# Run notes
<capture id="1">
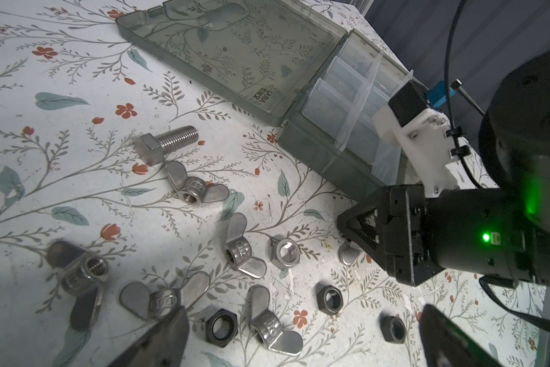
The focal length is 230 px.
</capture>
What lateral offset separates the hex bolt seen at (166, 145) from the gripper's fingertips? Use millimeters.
117mm to the left, roughly.

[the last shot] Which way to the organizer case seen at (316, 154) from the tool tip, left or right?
Right, as far as I can tell.

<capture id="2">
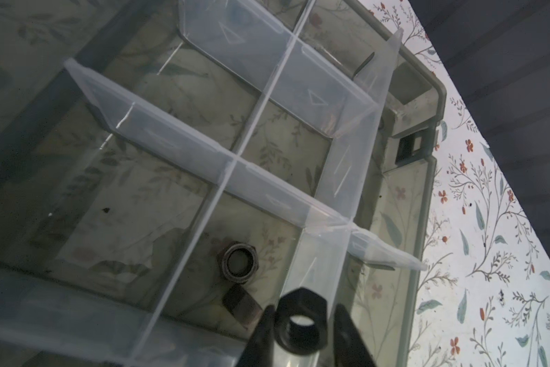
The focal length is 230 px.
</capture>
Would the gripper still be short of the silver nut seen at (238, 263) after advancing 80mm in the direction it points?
No

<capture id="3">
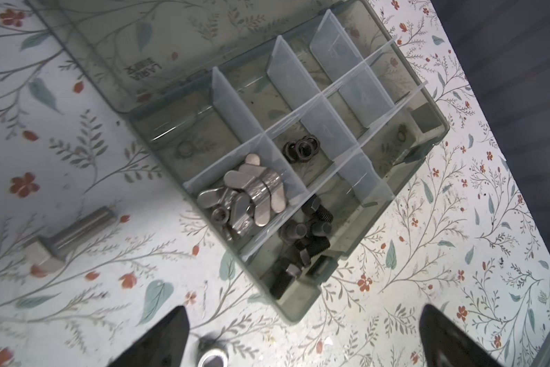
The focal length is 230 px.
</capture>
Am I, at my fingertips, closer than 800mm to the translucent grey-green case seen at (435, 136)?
Yes

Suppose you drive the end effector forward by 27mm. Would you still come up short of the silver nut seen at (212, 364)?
Yes

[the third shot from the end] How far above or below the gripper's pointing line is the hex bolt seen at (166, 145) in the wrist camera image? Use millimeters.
I'd say 26mm up.

